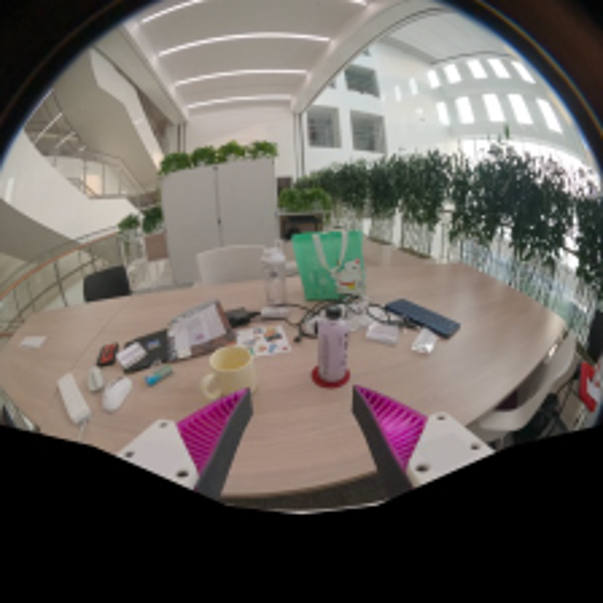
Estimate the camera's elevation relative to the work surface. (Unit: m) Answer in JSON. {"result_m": 0.373}
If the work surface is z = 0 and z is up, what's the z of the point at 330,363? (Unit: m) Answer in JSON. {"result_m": 0.051}
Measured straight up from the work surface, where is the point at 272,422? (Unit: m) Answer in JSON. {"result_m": 0.000}
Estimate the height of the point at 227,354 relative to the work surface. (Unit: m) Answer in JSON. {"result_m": 0.062}
